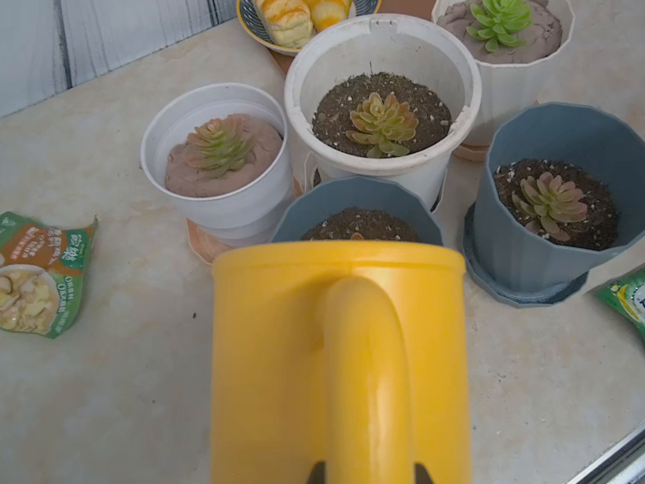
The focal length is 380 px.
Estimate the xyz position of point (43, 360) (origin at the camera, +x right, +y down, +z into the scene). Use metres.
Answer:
(-0.283, 0.115, 0.410)

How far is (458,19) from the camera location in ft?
1.28

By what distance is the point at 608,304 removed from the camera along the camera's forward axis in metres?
0.34

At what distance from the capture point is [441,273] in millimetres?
108

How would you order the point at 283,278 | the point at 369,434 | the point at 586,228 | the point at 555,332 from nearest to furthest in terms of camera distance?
the point at 369,434 → the point at 283,278 → the point at 586,228 → the point at 555,332

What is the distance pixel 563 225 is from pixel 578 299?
0.315 feet

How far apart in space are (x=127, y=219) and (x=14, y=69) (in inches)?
10.30

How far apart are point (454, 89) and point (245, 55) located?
343 mm

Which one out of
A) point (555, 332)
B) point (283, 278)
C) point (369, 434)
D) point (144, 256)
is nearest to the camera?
point (369, 434)

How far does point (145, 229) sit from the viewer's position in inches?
18.17

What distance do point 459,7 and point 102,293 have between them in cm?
48.0

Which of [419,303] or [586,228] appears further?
[586,228]

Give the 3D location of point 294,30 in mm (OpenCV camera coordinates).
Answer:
(-33, -255, 507)

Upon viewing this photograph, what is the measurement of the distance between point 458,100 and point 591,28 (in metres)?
0.36

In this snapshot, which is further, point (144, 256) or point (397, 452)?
point (144, 256)

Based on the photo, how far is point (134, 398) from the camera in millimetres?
381

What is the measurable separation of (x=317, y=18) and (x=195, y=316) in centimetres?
38.4

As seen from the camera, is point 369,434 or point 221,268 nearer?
point 369,434

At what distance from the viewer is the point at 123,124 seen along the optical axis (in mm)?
537

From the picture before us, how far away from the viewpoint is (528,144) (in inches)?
13.59

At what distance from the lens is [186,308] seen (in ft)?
1.35

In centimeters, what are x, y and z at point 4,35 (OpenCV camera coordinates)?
(-38.4, -23.5, 51.3)

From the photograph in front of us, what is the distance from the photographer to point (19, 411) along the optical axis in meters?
0.39
